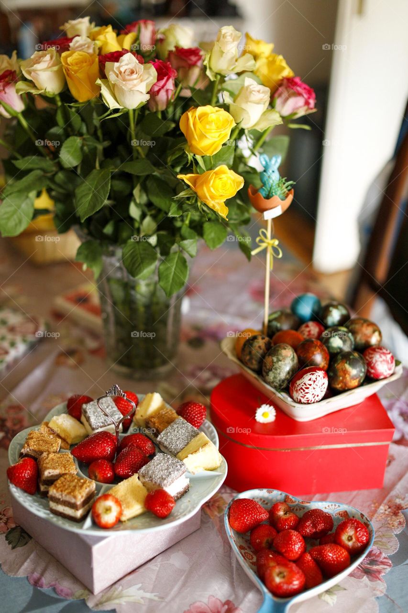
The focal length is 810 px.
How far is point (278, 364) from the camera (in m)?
0.983
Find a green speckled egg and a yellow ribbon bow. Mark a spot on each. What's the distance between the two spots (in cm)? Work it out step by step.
Green speckled egg: pixel (279, 365), depth ≈ 98.2 cm
Yellow ribbon bow: pixel (268, 245), depth ≈ 104.5 cm
Difference in the image plane ≈ 15.0 cm
Depth difference = 104.5 − 98.2 = 6.3 cm
Straight-line distance = √(difference in the image plane² + depth difference²) = √(15.0² + 6.3²) = 16.3 cm
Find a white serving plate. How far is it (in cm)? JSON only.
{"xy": [139, 523], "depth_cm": 85.2}
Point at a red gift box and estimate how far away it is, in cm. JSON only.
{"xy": [299, 444], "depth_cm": 97.0}
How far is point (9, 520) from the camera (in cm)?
94.4
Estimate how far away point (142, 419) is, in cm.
97.9
